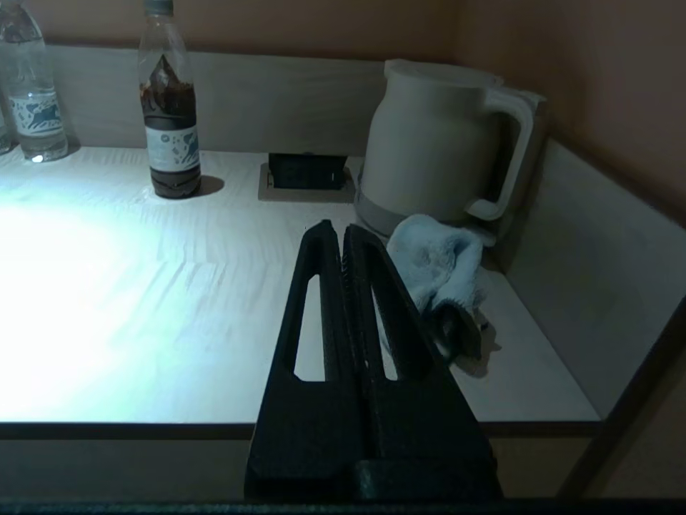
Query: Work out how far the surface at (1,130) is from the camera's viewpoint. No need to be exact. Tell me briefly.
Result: Roughly 25 in from the viewpoint.
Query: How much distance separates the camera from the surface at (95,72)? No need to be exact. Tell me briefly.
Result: 25 in or so.
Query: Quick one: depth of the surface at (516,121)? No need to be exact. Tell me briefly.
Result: Somewhere near 18 in.
